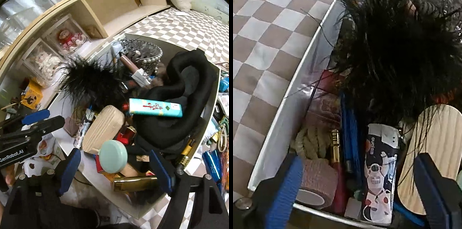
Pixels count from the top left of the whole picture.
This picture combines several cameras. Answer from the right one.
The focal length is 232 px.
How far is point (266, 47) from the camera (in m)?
0.30
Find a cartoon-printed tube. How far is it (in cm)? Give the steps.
Location: (379, 172)
Edges: (364, 172), (395, 176)
Apparent size = √((395 - 364)² + (176 - 172)²) = 31 px
Real size ≈ 2.4 cm
Depth = focal length · real size / apparent size = 232 · 2.4 / 31 = 18.0 cm
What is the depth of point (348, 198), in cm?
19.6
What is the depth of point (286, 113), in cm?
15.7
